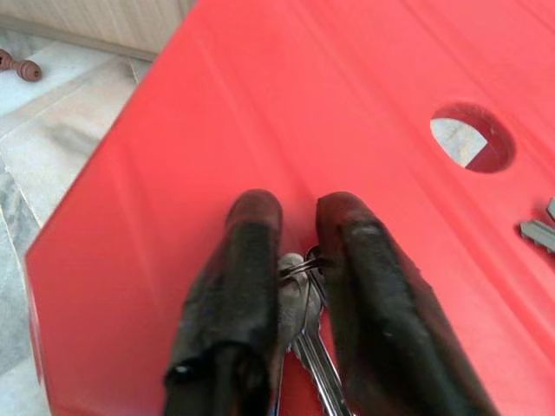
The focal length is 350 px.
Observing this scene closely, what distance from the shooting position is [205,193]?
11.8 cm

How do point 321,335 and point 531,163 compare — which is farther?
point 531,163

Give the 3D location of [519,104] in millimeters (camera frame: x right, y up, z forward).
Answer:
(97, 40, 138)

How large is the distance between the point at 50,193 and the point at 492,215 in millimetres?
664

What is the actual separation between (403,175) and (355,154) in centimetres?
1.8

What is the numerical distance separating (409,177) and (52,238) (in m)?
0.118

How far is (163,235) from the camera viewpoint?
110mm

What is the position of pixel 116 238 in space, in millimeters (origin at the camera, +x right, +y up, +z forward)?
(-50, -11, 109)

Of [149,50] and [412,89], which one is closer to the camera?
[412,89]

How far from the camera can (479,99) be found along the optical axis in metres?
0.140

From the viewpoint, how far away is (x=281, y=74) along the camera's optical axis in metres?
0.135

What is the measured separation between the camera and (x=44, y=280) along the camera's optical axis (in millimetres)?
105

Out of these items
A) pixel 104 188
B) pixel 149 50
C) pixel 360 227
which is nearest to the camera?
pixel 360 227

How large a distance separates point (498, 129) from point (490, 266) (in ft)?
0.204

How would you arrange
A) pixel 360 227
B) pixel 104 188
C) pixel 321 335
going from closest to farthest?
pixel 360 227
pixel 321 335
pixel 104 188

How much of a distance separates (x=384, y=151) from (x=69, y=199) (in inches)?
4.28

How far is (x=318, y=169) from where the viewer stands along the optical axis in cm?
12.2

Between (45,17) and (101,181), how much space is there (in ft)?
2.285

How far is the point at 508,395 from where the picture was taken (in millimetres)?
89

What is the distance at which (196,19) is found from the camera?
0.147 m

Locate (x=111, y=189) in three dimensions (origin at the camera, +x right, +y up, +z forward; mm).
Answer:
(-55, 5, 117)

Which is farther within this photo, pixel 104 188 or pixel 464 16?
pixel 464 16

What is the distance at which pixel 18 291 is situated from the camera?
52.4cm
